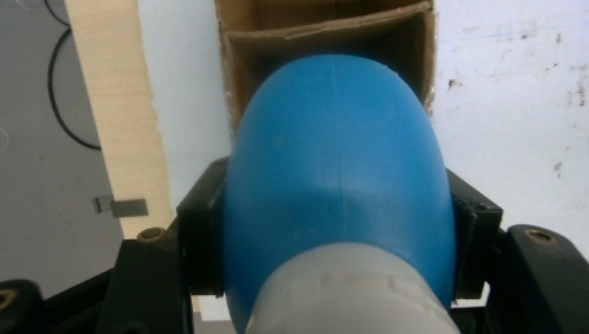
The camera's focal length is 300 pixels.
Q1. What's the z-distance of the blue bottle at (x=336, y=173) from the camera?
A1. Roughly 0.069 meters.

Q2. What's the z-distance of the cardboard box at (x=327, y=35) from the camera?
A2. Roughly 0.145 meters.

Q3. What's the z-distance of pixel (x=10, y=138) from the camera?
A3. Roughly 1.091 meters.

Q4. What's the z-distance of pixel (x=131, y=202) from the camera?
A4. Roughly 0.370 meters.

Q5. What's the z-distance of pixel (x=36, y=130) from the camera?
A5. Roughly 1.079 meters.

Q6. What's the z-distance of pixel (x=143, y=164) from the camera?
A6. Roughly 0.356 meters.

